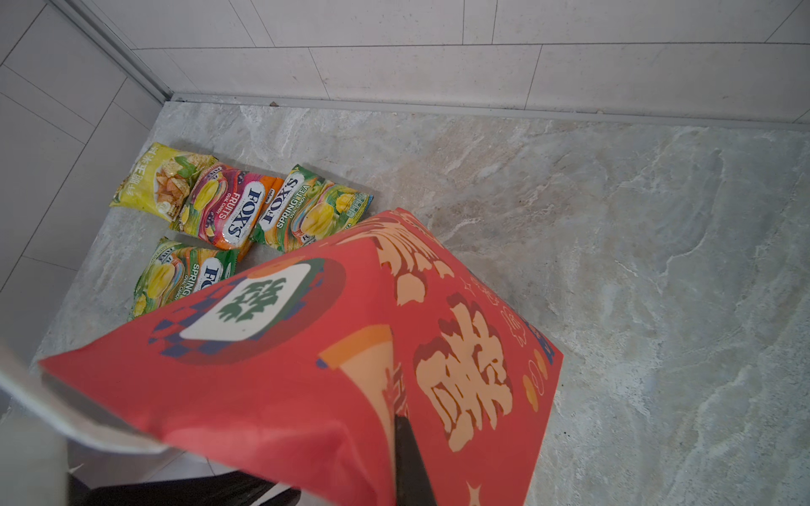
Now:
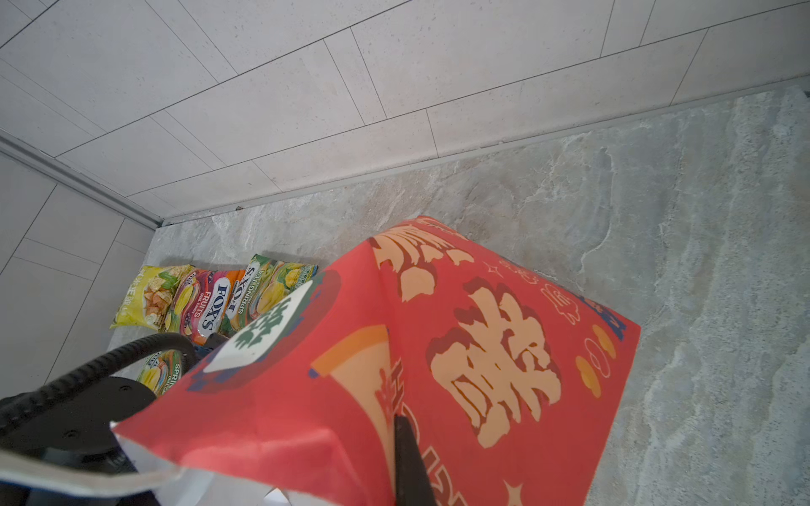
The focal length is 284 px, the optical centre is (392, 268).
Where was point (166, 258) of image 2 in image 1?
[179, 141]
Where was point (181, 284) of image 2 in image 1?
[203, 177]
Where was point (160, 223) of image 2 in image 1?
[168, 96]
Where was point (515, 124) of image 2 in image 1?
[627, 95]
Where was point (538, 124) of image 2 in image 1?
[651, 103]
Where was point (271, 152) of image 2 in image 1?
[336, 45]
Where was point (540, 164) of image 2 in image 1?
[643, 149]
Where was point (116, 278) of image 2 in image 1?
[112, 149]
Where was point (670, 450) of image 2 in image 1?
[711, 456]
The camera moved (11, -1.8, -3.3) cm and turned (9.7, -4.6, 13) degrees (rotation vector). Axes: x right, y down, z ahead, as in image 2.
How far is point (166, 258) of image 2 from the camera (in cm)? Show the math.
In image 1: (179, 141)
Lens distortion: small, but non-square pixels can throw off triangulation
Depth ≈ 65.0 cm
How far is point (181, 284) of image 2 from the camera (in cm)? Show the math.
In image 1: (203, 177)
Lens distortion: small
Corrected for the turn = (203, 177) rotated by (-9.7, 4.6, -13) degrees = (229, 269)
Disparity in x = 229 − 181 = 48 px
Pixels from centre = 229 − 392 = -163 px
Depth = (focal length × move right − pixels from centre × move ahead) ÷ disparity = (284 × 11 − (-163) × (-3.3)) ÷ 48 = (3124 − 537.9) ÷ 48 = 2586.1 ÷ 48 = 53.9 cm
